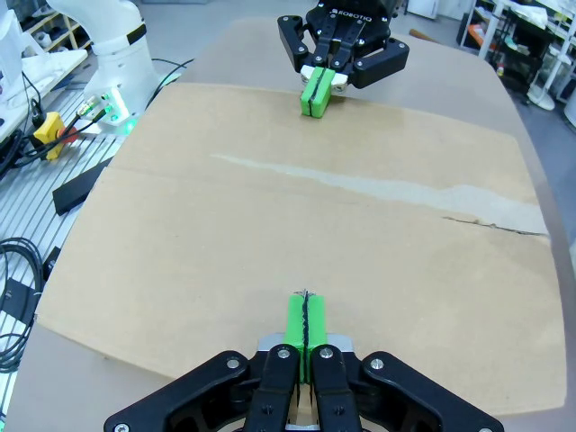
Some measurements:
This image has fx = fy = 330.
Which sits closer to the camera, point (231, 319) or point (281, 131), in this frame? Point (231, 319)
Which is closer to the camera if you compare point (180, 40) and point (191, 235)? Point (191, 235)
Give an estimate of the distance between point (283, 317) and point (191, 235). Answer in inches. 2.8in
